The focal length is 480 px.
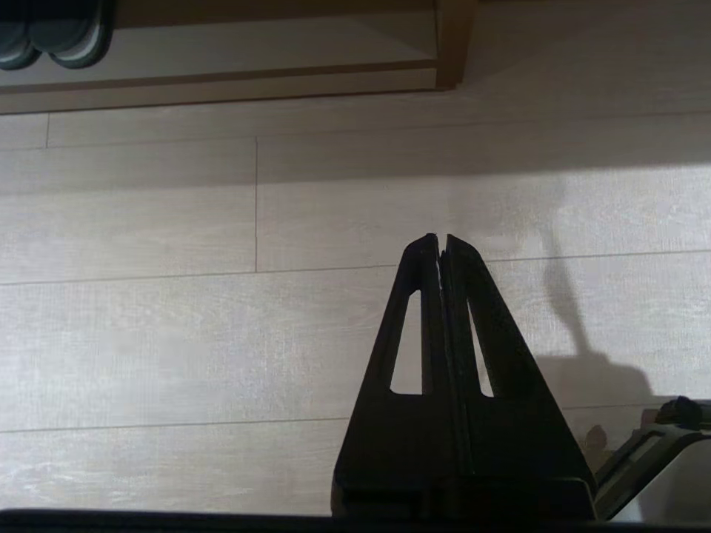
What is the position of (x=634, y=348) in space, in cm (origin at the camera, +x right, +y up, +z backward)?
(36.5, -10.7, -59.8)

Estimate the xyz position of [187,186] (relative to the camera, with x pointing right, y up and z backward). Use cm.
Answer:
(-23.4, 11.3, -70.6)

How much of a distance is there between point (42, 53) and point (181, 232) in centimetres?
28.7

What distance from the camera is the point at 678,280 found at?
0.605 meters

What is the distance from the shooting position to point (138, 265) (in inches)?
27.42

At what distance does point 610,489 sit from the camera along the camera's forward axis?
1.265 feet

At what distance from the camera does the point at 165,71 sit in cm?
65.4

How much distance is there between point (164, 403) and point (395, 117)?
0.502m

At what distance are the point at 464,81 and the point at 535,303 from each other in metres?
0.332

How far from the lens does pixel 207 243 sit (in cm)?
68.9

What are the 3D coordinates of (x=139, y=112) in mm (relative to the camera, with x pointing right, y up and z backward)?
(-312, 225, -733)

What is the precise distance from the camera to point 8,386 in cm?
68.9

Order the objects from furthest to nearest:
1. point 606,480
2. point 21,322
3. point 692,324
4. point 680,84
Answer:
1. point 21,322
2. point 680,84
3. point 692,324
4. point 606,480

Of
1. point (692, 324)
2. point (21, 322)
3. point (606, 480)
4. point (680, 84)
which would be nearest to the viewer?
point (606, 480)

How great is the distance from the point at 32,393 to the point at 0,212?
263 millimetres

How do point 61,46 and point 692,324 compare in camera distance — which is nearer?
point 692,324

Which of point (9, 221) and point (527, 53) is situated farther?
point (9, 221)

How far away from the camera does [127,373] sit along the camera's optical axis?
0.673 m

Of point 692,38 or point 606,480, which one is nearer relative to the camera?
point 606,480

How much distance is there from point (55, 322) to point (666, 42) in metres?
0.947

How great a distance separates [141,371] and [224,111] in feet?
1.254

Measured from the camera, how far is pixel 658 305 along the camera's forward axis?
60.3 cm

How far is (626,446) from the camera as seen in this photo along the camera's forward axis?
424mm
